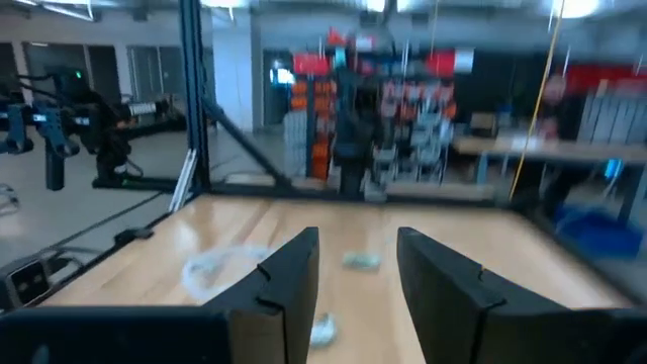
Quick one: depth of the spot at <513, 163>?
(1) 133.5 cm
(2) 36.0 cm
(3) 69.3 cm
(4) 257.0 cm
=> 4
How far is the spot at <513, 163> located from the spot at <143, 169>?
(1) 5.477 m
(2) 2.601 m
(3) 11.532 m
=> 2
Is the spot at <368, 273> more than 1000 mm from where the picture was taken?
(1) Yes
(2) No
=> 2
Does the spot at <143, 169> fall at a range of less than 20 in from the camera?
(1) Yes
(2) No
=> 2
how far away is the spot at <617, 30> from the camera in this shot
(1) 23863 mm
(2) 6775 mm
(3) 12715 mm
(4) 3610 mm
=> 4
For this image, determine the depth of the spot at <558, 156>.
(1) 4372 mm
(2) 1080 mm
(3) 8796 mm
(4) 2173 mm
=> 4
